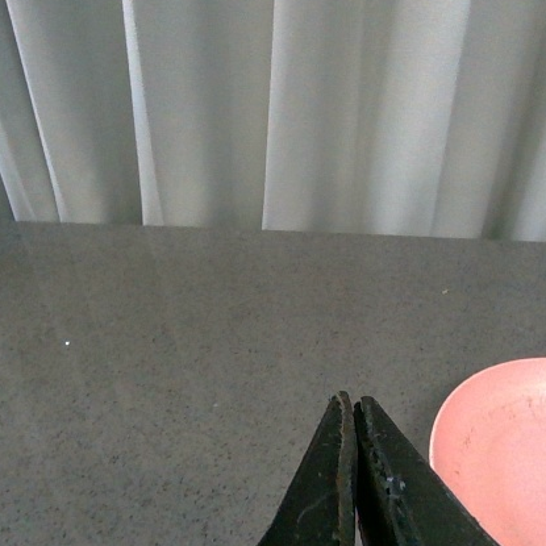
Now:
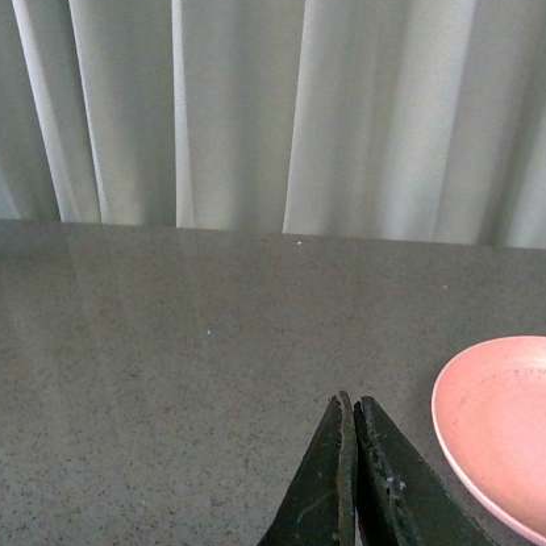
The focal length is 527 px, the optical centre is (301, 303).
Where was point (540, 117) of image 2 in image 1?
out of view
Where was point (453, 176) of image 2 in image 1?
[452, 163]
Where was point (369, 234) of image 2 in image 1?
[359, 229]
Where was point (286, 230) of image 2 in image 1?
[265, 226]
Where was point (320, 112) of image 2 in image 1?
[298, 92]
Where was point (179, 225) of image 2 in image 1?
[146, 222]
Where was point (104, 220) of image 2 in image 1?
[62, 217]
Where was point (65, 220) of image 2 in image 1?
[18, 218]
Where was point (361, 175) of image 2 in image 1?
[348, 163]
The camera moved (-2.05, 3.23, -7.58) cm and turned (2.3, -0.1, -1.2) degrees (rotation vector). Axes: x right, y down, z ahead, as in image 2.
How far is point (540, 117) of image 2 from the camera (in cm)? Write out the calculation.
In image 1: out of view, so can't triangulate
Depth by eye ≈ 62.3 cm
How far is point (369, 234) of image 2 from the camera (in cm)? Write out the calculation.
In image 1: (359, 229)
Lens distortion: small
With the camera's turn undone = (359, 229) rotated by (-2.3, 0.1, 1.2) degrees = (361, 252)
Parallax in y = 252 - 234 = 18 px
Pixels from centre = 252 - 303 = -51 px
Depth = (focal length * move down - pixels from centre * move ahead) / parallax = (527 * 3.23 - (-51) * (-7.58)) / 18 = (1702.21 - 386.58) / 18 = 1315.63 / 18 = 73.1 cm
